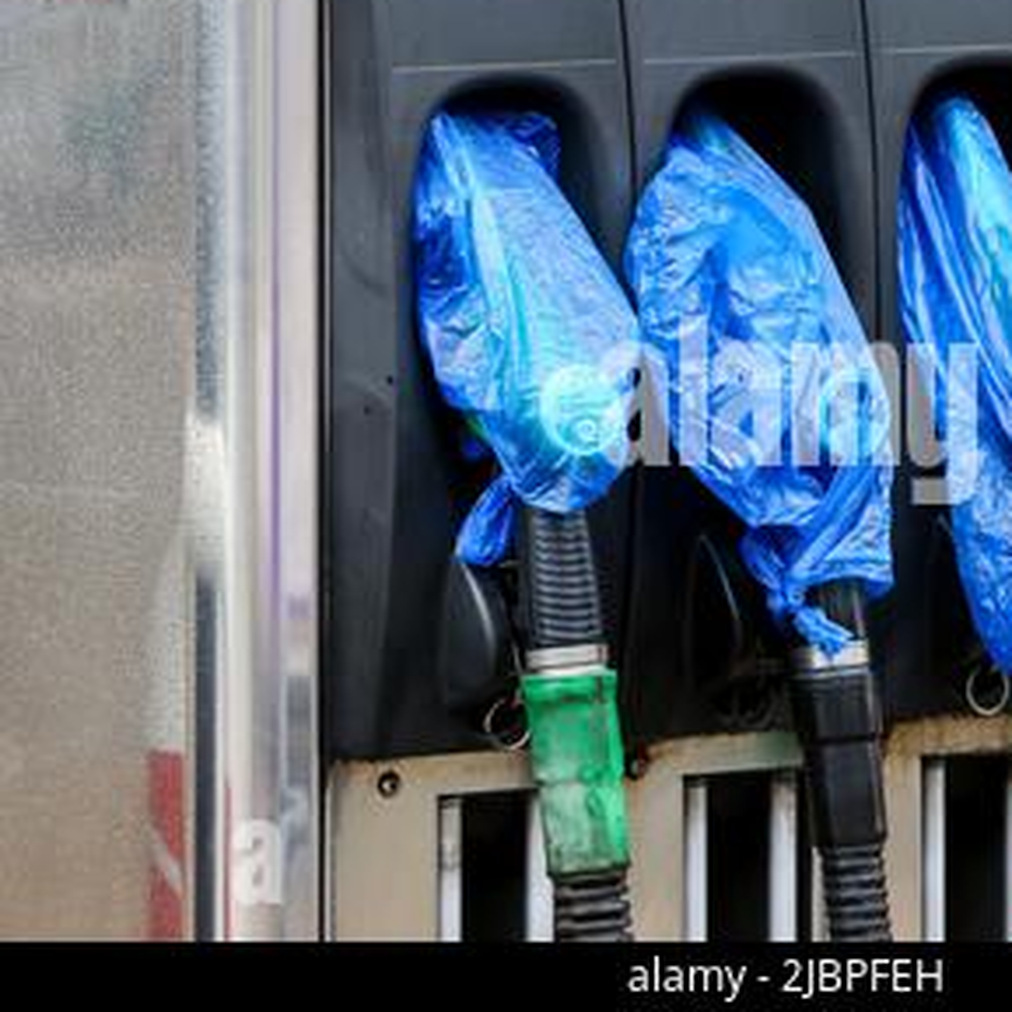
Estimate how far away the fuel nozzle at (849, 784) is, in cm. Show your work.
Edges: (826, 584), (864, 941)
Physical span ≈ 30.3 cm
Span in the image = √((864 − 826)² + (941 − 584)²) = 359 px
Focal length ≈ 8920 px
Depth = focal length × physical span / span in the image = 8920 × 30.3 / 359 = 752.9 cm
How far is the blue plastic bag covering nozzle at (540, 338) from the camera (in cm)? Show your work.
Edges: (433, 116), (506, 555)
Physical span ≈ 36.5 cm
Span in the image = √((506 − 433)² + (555 − 116)²) = 445 px
Depth = focal length × physical span / span in the image = 8920 × 36.5 / 445 = 731.6 cm
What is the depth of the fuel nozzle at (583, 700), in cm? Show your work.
Edges: (551, 513), (597, 941)
Physical span ≈ 35.3 cm
Span in the image = √((597 − 551)² + (941 − 513)²) = 430 px
Depth = focal length × physical span / span in the image = 8920 × 35.3 / 430 = 732.3 cm
